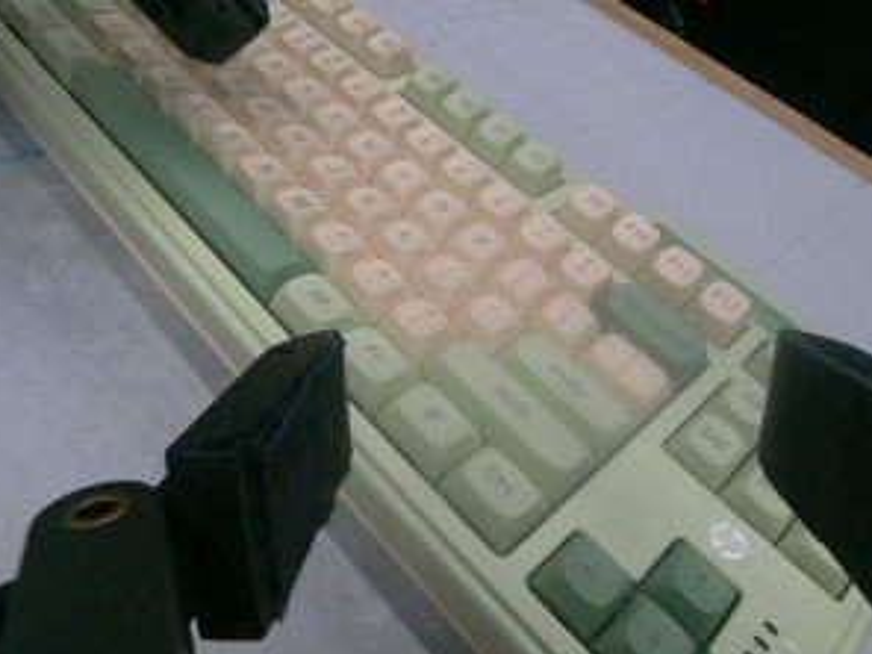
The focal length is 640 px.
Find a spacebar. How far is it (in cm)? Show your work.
Location: (243, 240)
Endpoints: (166, 195), (206, 160)
Span in pixels = √((206 − 166)² + (195 − 160)²) = 53 px
Real span ≈ 1.6 cm
Depth = focal length × real span / span in pixels = 640 × 1.6 / 53 = 19.3 cm
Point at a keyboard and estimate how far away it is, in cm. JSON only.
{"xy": [325, 195], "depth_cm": 20.6}
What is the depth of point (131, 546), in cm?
6.1
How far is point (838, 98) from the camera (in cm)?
151.6
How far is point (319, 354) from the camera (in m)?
0.091
